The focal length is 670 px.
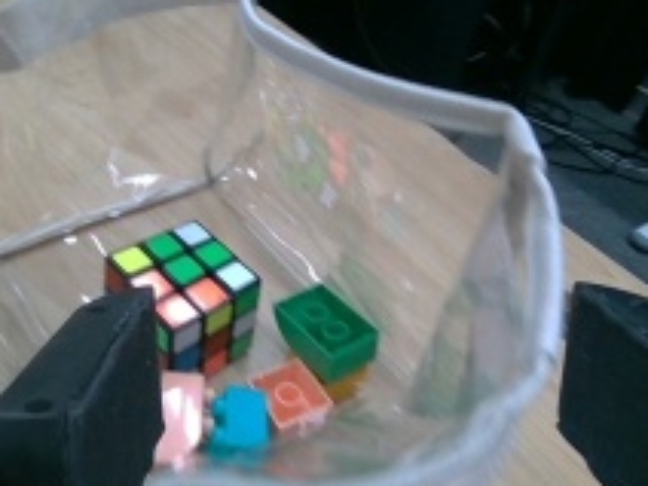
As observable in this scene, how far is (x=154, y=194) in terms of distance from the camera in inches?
17.14

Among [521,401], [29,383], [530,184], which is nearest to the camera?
[29,383]

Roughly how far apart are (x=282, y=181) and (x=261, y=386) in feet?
0.62

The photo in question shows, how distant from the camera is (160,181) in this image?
44.4cm

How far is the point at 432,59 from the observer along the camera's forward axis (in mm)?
1737

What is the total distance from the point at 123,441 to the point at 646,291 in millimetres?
472

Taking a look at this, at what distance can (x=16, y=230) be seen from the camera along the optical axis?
1.275ft

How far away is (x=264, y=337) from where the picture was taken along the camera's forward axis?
14.55 inches

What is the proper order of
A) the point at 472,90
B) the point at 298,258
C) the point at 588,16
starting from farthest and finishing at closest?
the point at 588,16
the point at 472,90
the point at 298,258

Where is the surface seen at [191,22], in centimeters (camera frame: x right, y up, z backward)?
(-7.7, 12.5, -38.5)

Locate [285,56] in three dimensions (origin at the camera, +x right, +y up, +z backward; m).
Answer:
(-0.013, 0.060, -0.220)

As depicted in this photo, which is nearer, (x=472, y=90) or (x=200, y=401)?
(x=200, y=401)

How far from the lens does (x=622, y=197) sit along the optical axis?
1.79 meters

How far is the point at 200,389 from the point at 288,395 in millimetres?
43

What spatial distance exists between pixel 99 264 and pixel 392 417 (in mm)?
189

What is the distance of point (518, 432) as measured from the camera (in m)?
0.36

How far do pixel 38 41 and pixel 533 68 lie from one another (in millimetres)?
1517

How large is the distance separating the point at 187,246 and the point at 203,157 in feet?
0.46

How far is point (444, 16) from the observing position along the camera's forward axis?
5.455 ft

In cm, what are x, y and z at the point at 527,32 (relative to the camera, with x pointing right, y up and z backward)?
(56.4, 58.5, -190.4)

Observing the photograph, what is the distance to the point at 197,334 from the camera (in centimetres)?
30.5

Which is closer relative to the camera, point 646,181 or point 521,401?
point 521,401

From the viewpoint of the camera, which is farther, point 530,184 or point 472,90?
point 472,90
